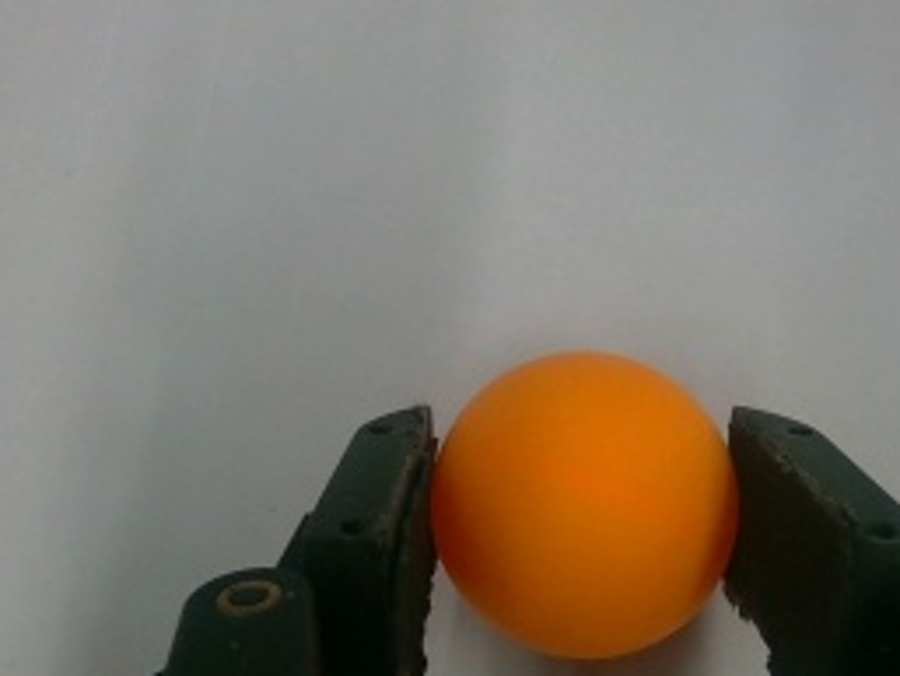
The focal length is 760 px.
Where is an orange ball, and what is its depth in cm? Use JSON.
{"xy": [583, 506], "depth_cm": 7.6}
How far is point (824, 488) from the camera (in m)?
0.074
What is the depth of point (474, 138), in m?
0.139
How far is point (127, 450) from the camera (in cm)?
13.6
